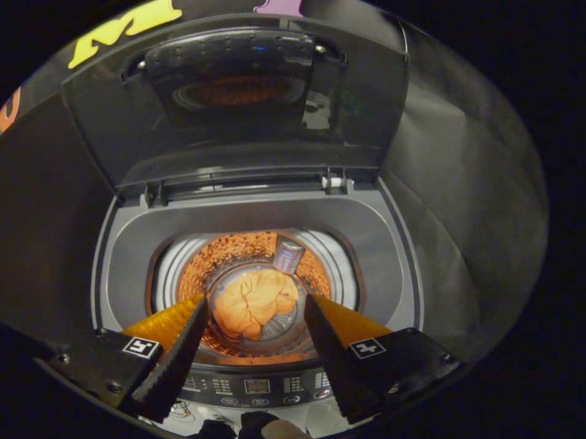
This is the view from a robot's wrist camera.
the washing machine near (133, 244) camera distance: 18.6 cm
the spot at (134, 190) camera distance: 18.6 cm
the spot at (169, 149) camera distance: 16.5 cm
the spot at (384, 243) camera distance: 21.8 cm
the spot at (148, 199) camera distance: 18.8 cm
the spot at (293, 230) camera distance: 27.9 cm
